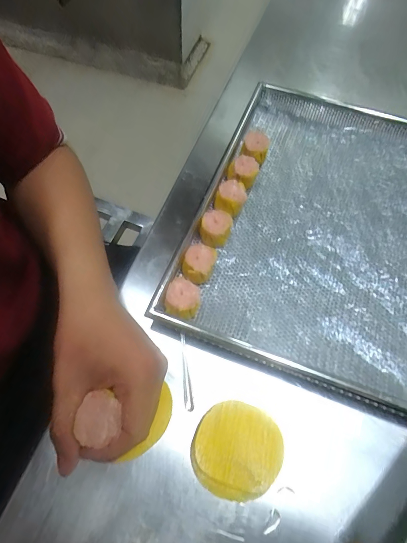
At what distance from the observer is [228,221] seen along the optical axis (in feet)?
1.223

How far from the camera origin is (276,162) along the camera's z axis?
1.512ft

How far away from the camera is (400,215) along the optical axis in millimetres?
413

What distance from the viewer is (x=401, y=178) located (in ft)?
1.449

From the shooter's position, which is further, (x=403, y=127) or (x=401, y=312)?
(x=403, y=127)

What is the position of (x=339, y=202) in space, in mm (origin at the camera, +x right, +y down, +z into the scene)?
(183, -92, 426)

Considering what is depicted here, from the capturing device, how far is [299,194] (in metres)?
0.435

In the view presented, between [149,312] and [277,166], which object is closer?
[149,312]

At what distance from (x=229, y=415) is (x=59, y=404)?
0.158 meters

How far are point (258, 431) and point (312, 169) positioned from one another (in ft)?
1.159

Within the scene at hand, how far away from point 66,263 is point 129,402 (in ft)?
0.443

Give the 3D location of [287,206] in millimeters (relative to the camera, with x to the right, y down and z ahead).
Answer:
(113, -87, 426)

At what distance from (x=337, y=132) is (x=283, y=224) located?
20.2cm

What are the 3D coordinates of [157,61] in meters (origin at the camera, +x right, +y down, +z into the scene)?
(-0.253, -1.165, 1.762)

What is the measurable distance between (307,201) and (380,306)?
0.164 metres

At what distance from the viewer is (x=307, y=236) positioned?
0.403 meters

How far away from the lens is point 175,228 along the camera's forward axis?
408 mm

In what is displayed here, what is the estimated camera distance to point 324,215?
0.421 metres

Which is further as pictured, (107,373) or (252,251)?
(252,251)

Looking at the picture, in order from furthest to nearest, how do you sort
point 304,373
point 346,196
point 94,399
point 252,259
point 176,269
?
point 346,196, point 252,259, point 176,269, point 304,373, point 94,399

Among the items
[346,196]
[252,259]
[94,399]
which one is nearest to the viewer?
[94,399]

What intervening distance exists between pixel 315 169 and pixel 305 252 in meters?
0.143

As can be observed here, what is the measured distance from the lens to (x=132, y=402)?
0.692 ft
